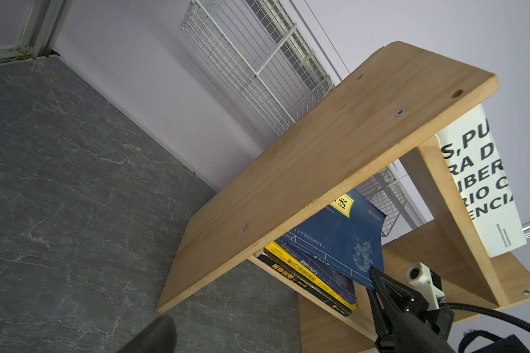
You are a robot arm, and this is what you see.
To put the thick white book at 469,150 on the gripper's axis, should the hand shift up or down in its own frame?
Move up.
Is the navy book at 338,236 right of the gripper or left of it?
I'd say right.
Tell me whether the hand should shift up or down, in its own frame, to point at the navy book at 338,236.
Move the gripper down.
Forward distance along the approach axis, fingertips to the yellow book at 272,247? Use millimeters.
Around 163 millimeters to go.
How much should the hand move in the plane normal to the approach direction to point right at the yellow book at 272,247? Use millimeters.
Shift 6 millimeters left and 85 millimeters down.
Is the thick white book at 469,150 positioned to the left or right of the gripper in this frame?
Confirmed: right.
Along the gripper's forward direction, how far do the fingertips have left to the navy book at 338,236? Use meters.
0.219 meters from the fingertips.
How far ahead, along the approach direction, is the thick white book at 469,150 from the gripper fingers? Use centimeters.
Around 14.3 centimeters to go.
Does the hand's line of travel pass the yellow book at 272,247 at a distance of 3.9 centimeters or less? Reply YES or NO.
NO
